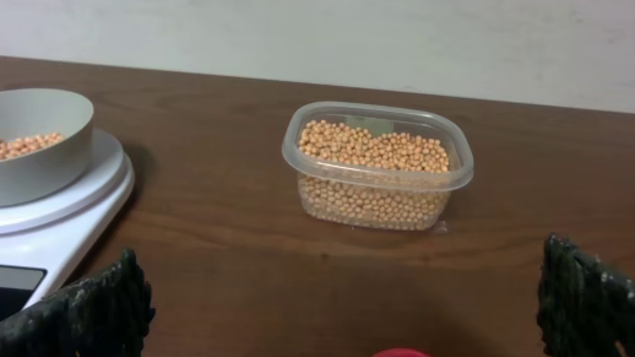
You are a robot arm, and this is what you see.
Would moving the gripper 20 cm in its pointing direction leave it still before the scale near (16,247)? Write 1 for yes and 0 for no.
0
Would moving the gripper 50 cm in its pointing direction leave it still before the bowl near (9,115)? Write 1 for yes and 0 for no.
0
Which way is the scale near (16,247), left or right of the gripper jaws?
Left.
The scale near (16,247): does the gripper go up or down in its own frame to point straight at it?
Down.
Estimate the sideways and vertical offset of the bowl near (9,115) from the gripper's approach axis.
Left 27.8 cm and down 4.6 cm.
